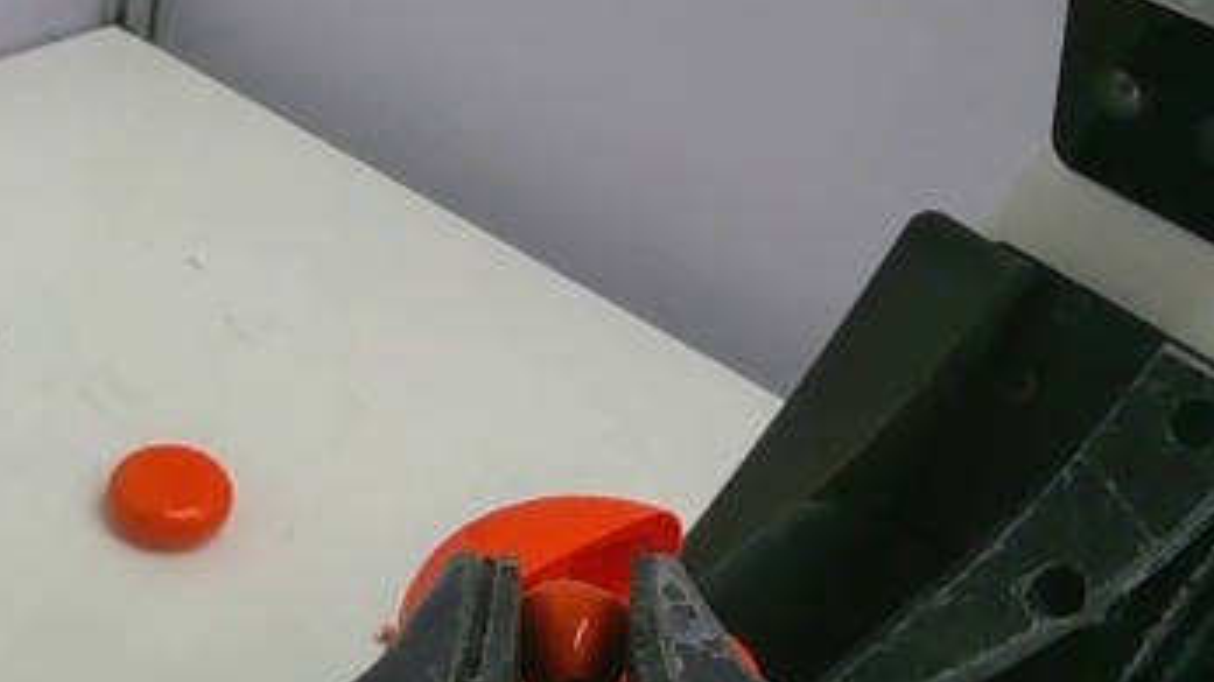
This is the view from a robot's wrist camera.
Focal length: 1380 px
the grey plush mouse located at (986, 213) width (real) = not in the image
